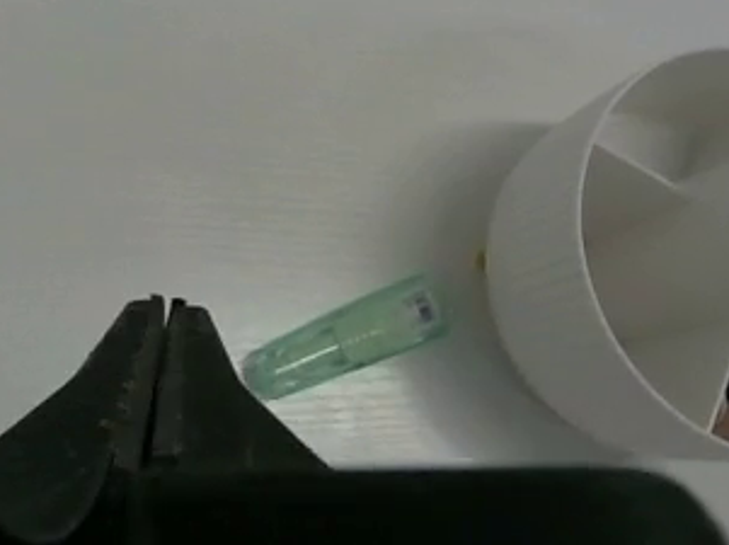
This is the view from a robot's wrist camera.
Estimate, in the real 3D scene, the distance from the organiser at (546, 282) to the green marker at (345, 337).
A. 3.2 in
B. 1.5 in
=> A. 3.2 in
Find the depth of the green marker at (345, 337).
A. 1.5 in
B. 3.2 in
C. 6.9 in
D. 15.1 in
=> D. 15.1 in
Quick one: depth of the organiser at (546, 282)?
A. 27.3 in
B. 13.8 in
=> B. 13.8 in
